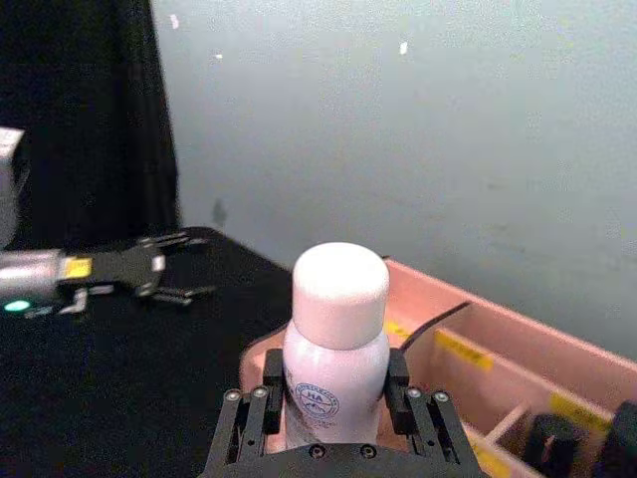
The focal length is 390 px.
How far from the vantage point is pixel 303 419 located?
145mm

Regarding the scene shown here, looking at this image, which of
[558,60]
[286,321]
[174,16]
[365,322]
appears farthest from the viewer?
[174,16]

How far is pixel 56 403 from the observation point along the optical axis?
0.41 meters

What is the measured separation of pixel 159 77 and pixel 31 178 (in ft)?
1.20

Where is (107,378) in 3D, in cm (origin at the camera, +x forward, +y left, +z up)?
(44.3, 23.7, -15.9)

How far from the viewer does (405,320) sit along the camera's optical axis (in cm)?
42.0

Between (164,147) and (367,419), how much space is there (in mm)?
973

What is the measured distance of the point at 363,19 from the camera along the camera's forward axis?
0.48 meters

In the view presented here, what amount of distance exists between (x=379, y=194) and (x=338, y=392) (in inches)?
16.50

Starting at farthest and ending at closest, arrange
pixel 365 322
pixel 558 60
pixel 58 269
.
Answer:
1. pixel 58 269
2. pixel 558 60
3. pixel 365 322

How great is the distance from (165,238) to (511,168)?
0.38 meters

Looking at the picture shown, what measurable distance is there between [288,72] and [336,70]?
0.359ft

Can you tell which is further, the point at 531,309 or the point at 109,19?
the point at 109,19

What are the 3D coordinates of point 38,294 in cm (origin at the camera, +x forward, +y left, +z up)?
(37.3, 26.7, -5.3)

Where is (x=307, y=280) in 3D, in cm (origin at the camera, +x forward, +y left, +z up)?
(12.4, 0.3, -1.3)

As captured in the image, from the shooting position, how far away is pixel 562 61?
0.34m

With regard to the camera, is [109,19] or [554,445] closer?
[554,445]

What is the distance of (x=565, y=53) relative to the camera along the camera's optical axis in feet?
1.10

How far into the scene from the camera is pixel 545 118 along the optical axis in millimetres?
357

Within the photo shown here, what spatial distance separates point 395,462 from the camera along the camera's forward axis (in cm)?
9.7

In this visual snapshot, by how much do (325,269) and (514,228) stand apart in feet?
1.13

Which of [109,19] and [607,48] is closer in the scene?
[607,48]

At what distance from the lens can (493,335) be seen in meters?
0.35
